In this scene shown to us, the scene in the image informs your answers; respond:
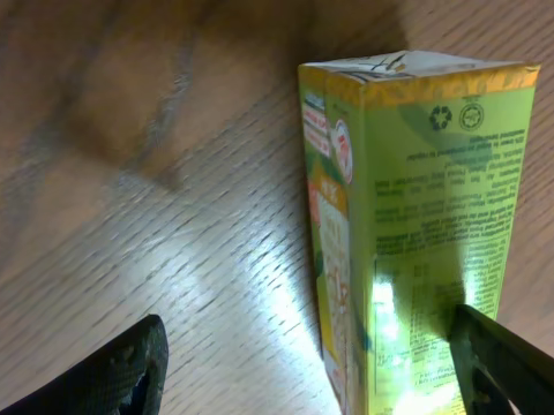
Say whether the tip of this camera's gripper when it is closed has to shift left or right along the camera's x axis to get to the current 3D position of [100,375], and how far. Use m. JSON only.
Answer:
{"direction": "left", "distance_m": 0.037}

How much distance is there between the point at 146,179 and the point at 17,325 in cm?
7.1

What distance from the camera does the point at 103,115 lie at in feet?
0.367

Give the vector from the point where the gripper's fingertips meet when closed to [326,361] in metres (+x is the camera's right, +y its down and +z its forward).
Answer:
(0.014, 0.028, 0.056)

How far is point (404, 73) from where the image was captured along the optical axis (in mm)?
77

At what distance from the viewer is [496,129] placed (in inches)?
3.01

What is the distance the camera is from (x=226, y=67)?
0.112 metres

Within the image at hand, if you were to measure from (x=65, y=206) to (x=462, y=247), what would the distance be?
116 millimetres

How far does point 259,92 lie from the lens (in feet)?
0.383

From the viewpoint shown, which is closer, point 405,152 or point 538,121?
point 405,152

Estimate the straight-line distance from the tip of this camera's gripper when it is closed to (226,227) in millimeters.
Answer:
53

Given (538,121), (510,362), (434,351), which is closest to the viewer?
(510,362)

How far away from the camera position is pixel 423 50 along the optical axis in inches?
4.72

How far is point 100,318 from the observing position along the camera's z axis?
5.51 inches

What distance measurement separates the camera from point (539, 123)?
0.140 meters

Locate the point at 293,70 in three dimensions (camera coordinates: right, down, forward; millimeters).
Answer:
(5, -42, 116)

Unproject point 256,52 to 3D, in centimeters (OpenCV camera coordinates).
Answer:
(-0.6, -4.6, 11.2)

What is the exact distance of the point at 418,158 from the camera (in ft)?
0.250

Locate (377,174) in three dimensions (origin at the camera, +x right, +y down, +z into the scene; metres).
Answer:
(0.021, -0.007, 0.077)

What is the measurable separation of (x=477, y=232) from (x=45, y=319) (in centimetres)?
14.2

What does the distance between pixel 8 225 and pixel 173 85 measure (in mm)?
67

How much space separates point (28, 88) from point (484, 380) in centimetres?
13.6

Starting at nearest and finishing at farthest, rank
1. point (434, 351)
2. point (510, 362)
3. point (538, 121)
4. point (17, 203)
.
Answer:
1. point (510, 362)
2. point (434, 351)
3. point (17, 203)
4. point (538, 121)

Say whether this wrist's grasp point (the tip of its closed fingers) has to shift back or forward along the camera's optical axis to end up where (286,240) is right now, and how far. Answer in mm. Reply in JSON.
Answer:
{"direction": "forward", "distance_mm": 46}

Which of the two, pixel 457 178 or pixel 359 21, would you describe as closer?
pixel 457 178

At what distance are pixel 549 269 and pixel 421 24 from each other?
13.8cm

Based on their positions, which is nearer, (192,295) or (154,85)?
(154,85)
